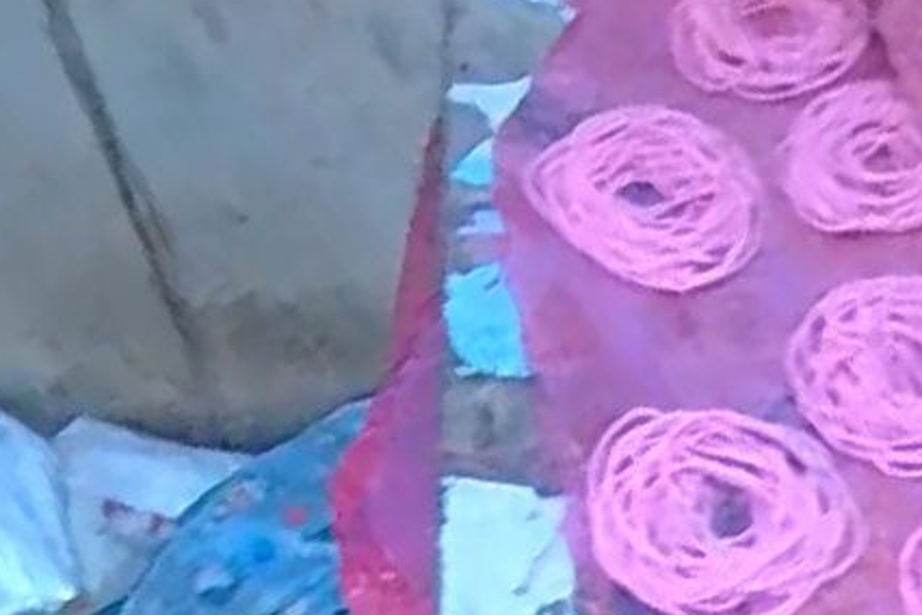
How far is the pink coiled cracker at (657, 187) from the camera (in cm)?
47.9
